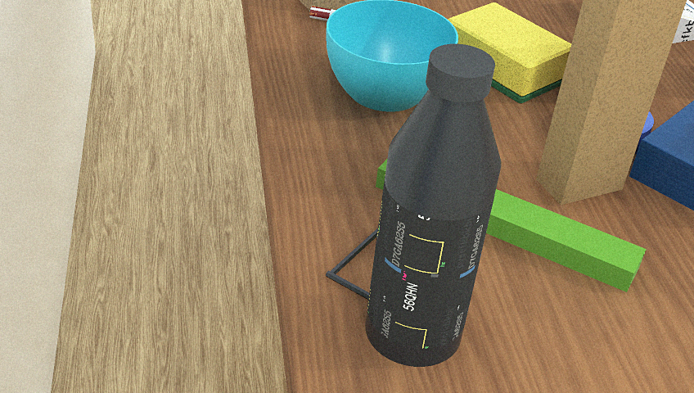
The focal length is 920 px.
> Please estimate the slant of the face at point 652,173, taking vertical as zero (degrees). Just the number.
0
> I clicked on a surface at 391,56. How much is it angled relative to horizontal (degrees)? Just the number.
55
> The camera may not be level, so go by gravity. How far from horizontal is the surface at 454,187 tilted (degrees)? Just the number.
70
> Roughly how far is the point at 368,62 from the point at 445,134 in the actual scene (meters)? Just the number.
0.246
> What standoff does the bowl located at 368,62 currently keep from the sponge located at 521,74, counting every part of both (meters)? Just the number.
0.029
